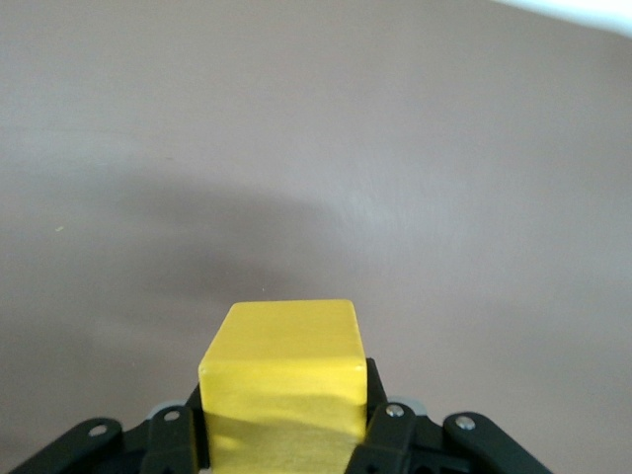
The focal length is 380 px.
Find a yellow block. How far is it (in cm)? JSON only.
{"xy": [283, 362], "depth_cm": 11.9}
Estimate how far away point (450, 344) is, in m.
0.40
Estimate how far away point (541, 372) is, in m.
0.40
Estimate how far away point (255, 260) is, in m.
0.38
